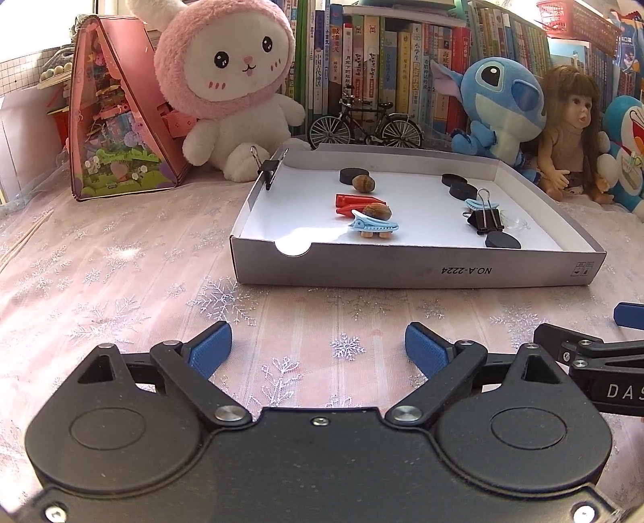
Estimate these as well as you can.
Operator: distance camera the shallow cardboard tray @ (402, 274)
Options: 18 cm | 9 cm
Robot: 18 cm
Operator: distance camera point (124, 243)
Options: 23 cm | 38 cm
Robot: 23 cm
Operator: distance camera point (197, 390)
Options: 4 cm | 7 cm | 3 cm | 2 cm
Robot: 7 cm
Operator: distance camera point (137, 93)
Options: 12 cm | 26 cm | 6 cm | 3 cm
Robot: 26 cm
